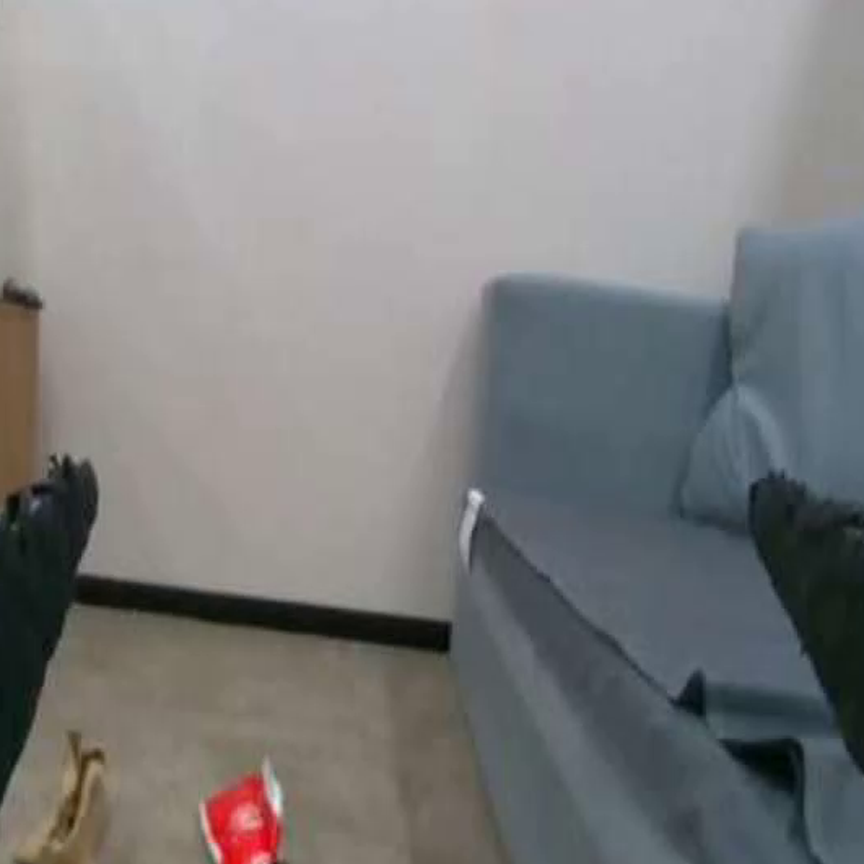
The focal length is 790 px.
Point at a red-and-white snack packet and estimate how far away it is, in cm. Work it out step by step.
Pixel: (243, 819)
Edge pixels: (206, 840), (280, 819)
Apparent size = √((280 - 206)² + (840 - 819)²) = 77 px
Physical size ≈ 9.3 cm
Distance from the camera = focal length × physical size / apparent size = 790 × 9.3 / 77 = 95.4 cm
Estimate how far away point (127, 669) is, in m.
1.324
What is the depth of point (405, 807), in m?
1.078
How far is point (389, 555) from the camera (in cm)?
158.3
